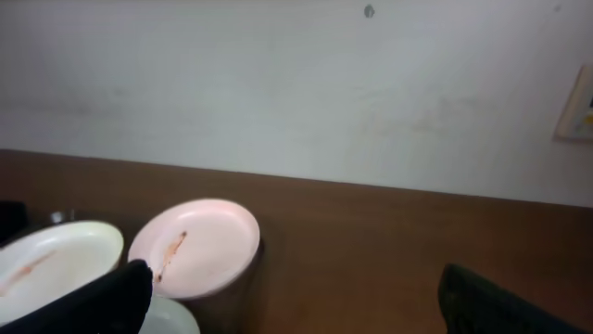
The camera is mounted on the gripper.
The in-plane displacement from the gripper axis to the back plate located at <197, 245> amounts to 14.9 cm to the left and 23.1 cm down.
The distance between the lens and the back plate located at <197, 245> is 46.1 cm.
